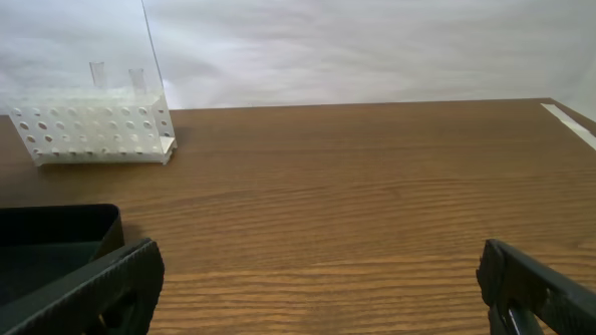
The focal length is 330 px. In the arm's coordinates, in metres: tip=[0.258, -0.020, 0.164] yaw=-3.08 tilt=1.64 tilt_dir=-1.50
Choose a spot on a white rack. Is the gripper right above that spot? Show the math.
White rack: pixel (95, 125)
Spot straight below the gripper: below the image
Gap right in the image ≈ -0.313 m
Gap up in the image ≈ 0.293 m
Image right, in the arm's axes = (cos(yaw), sin(yaw)) = (cos(-3.08), sin(-3.08)) = (-0.998, -0.062)
Image up, in the arm's axes = (-sin(yaw), cos(yaw)) = (0.062, -0.998)
Move = gap right × image right + gap up × image up = -0.313 × (-0.998, -0.062) + 0.293 × (0.062, -0.998) = (0.331, -0.273) m
Goal = tip + move = (0.258, -0.020) + (0.331, -0.273) = (0.589, -0.293) m
Distance to move = √(0.331² + (-0.273)²) = 0.429 m
Lined up (within 0.02 m)? 0.429 ≥ 0.02, so no
